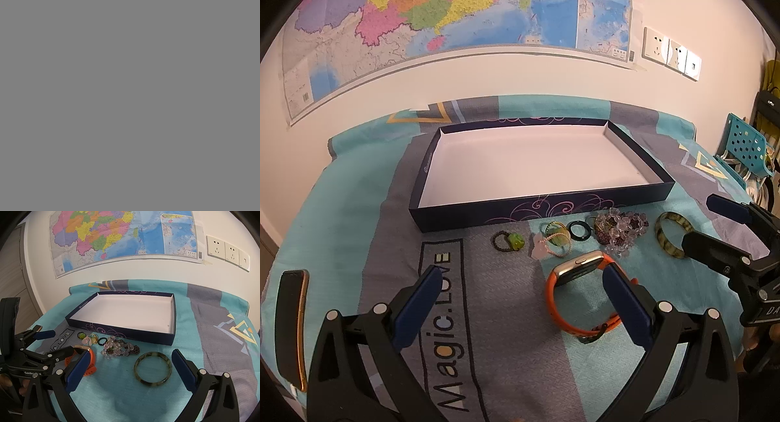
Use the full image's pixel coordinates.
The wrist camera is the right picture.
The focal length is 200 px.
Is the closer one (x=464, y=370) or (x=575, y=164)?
(x=464, y=370)

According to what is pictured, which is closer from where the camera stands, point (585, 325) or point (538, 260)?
point (585, 325)

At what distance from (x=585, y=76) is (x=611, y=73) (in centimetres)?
7.0

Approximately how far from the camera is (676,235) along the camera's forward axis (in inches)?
6.96

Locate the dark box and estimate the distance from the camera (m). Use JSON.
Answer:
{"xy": [461, 221], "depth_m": 0.175}

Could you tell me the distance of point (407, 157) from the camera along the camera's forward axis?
0.270 m

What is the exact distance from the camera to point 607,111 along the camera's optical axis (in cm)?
39.0

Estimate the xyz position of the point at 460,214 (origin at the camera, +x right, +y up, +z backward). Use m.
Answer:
(-0.053, -0.005, -0.168)

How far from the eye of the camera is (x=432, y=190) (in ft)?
0.703

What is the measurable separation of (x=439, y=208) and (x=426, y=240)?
0.037 meters

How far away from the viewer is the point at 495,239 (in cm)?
17.4

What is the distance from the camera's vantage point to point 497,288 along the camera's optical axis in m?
0.143

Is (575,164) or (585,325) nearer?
(585,325)

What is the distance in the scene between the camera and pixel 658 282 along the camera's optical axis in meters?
0.141

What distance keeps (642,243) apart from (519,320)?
0.453ft

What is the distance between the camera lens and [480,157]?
263 millimetres

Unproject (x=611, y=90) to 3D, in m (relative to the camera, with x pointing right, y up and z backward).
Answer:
(0.210, 0.278, -0.372)

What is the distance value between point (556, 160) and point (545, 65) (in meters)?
0.232
